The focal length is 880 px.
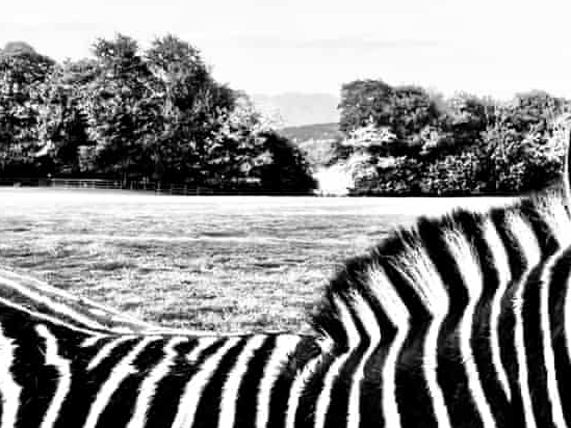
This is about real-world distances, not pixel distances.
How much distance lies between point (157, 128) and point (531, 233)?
78.6 meters

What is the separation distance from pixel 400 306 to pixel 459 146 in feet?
261

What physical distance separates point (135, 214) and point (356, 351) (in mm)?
36381

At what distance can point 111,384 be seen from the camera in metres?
2.56

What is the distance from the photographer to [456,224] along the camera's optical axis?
2.46m

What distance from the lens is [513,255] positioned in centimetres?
231

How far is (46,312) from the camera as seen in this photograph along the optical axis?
3185 millimetres

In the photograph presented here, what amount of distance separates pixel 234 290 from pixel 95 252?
20.8 ft

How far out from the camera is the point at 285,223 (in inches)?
1304

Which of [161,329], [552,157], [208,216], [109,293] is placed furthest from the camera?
[552,157]

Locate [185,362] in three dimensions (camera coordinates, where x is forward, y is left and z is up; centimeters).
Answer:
(260, 30, -44)

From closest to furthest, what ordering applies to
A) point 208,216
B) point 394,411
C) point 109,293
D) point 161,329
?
point 394,411
point 161,329
point 109,293
point 208,216

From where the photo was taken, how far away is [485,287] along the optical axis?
7.55 ft

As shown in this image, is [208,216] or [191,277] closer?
[191,277]

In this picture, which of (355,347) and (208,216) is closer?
(355,347)

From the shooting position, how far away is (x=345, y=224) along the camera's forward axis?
3297cm

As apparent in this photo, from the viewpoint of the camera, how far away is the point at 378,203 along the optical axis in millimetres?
54233

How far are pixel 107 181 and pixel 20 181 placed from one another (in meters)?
9.41

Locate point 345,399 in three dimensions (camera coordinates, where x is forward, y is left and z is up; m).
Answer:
(2.21, -0.15, -0.47)

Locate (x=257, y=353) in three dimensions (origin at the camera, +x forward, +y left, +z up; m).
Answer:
(2.57, 0.08, -0.41)

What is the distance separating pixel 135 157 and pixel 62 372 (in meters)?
77.5

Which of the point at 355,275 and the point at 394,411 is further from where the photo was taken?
the point at 355,275

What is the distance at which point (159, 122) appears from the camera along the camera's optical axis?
7991cm
